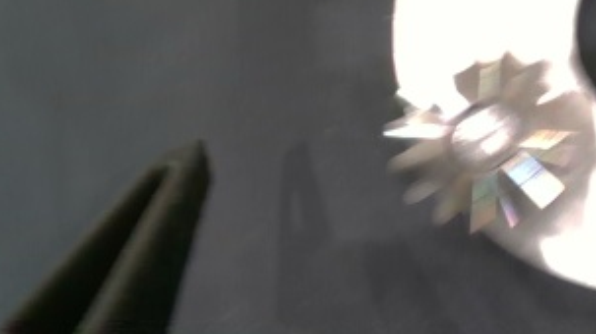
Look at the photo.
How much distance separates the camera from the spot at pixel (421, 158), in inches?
6.5
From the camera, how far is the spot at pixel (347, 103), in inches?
7.1
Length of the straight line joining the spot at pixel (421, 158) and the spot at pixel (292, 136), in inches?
1.6
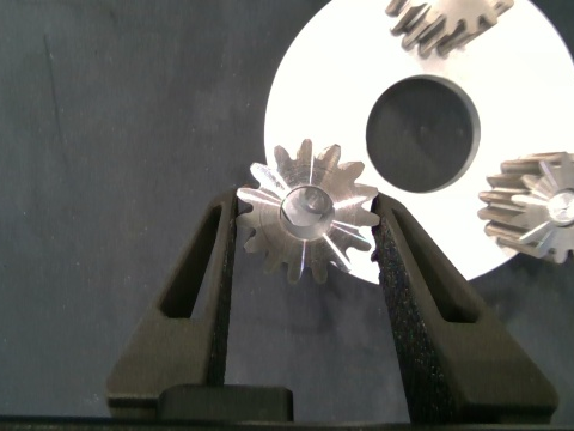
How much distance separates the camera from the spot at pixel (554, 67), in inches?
6.6
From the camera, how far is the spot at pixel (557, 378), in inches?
7.7
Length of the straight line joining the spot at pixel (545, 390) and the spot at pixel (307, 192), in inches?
2.7
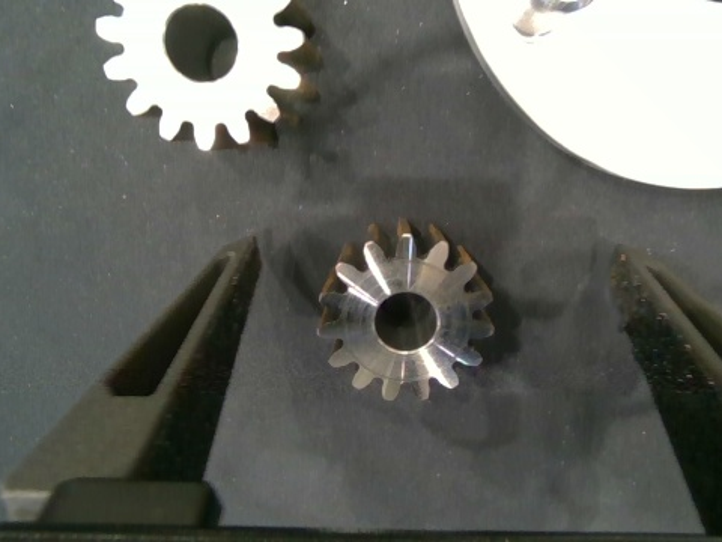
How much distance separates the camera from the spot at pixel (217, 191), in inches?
5.3
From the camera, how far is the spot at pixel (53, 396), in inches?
6.0
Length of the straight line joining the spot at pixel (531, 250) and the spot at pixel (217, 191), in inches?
3.5
